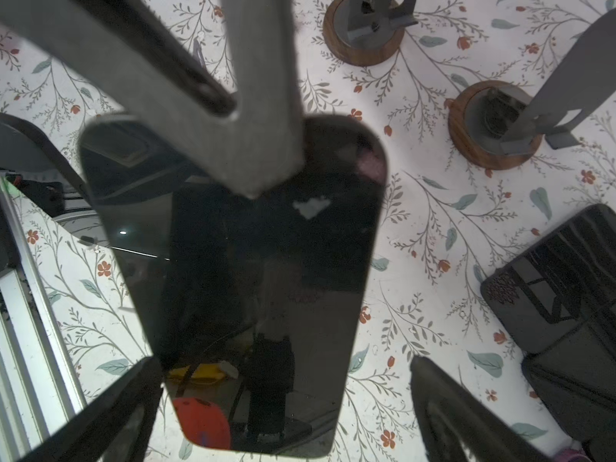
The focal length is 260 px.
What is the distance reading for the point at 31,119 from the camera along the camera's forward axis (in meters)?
0.278

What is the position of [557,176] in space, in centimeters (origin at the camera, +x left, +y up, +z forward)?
(-25.6, 5.3, 28.7)

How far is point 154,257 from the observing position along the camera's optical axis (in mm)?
64

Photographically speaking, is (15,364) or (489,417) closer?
(489,417)

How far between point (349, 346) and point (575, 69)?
0.818 ft

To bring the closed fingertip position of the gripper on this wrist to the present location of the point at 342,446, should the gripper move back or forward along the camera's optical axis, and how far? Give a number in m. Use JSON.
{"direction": "forward", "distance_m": 0.151}

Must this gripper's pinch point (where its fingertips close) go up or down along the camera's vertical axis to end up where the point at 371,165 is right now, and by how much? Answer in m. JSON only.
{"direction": "up", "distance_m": 0.061}

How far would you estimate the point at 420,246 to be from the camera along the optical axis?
0.273m

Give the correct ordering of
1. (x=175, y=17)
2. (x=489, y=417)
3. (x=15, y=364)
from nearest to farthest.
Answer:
(x=489, y=417)
(x=15, y=364)
(x=175, y=17)

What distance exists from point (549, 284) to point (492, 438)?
273mm

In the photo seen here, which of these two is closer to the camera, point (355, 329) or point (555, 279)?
point (355, 329)

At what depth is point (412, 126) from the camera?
0.290 m

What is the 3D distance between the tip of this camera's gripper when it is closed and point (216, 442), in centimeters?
4.5

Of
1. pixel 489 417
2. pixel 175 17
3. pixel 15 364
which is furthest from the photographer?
pixel 175 17

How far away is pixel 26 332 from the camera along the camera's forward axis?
0.248m

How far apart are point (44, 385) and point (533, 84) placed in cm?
59.5

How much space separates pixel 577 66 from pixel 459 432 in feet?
0.803

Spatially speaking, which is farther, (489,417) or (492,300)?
(492,300)

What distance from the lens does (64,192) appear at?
0.567 feet

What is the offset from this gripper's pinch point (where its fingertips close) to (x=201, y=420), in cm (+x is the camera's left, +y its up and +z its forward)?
(3.3, -2.1, 0.4)

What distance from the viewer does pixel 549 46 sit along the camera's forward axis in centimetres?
30.7

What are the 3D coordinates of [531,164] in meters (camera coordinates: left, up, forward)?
(-0.232, 0.066, 0.288)

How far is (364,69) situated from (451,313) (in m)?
0.261

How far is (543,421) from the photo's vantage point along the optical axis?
0.838 ft

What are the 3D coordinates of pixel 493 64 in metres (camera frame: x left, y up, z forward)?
(-0.206, 0.175, 0.302)

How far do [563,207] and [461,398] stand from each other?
1.002 ft

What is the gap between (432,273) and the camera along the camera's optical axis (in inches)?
10.62
